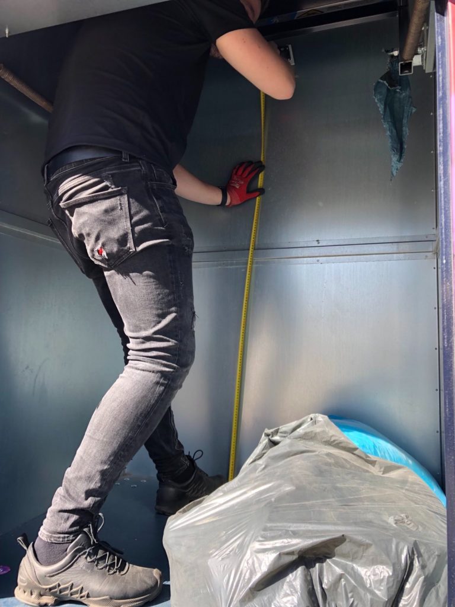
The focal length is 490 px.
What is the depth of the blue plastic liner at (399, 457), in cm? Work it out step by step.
Edges: (329, 416), (444, 494)
True size ≈ 39.7 cm
Size in pixels = √((444 − 329)² + (494 − 416)²) = 139 px
Distance from the camera = focal length × true size / size in pixels = 490 × 39.7 / 139 = 139.9 cm
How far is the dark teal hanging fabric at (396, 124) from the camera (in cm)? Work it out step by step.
Edges: (391, 56), (393, 177)
True size ≈ 39.2 cm
Size in pixels = √((393 − 391)² + (177 − 56)²) = 121 px
Distance from the camera = focal length × true size / size in pixels = 490 × 39.2 / 121 = 158.7 cm
